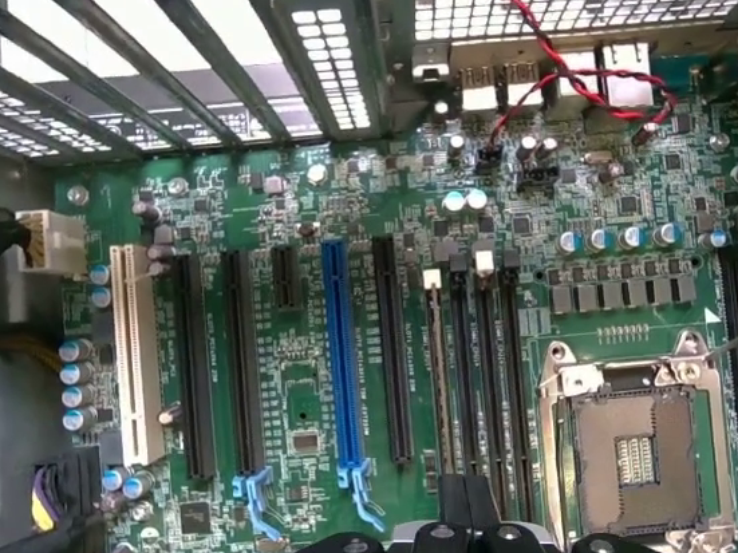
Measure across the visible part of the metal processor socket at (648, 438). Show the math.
True size ≈ 7.7 cm
Endpoints: (542, 447), (724, 432)
Apparent size = √((724 - 542)² + (447 - 432)²) = 183 px
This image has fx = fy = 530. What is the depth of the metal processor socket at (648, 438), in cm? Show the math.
Depth = focal length · true size / apparent size = 530 · 7.7 / 183 = 22.3 cm
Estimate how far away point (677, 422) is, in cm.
21.7
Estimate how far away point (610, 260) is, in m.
0.221
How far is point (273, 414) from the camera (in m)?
0.218
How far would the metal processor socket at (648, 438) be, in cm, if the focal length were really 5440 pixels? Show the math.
Depth = focal length · true size / apparent size = 5440 · 7.7 / 183 = 228.9 cm
